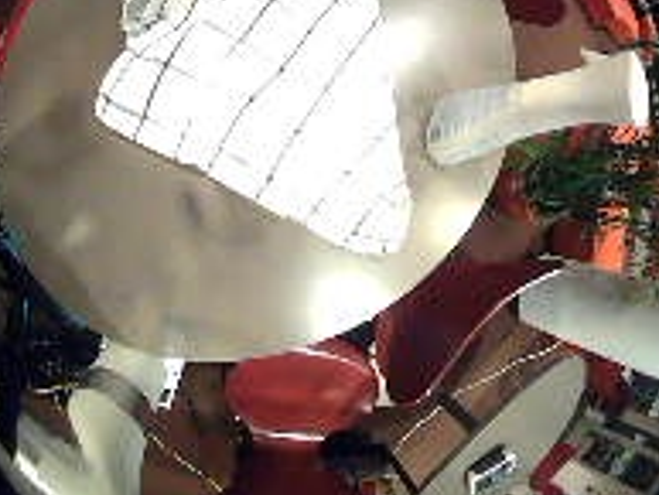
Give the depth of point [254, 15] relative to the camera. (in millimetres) 206
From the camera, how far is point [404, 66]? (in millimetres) 290
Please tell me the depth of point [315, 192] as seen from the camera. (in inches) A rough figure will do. 11
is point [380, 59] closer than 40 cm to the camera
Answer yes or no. Yes.
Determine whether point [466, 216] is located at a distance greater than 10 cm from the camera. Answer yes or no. Yes.
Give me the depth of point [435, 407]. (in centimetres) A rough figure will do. 201
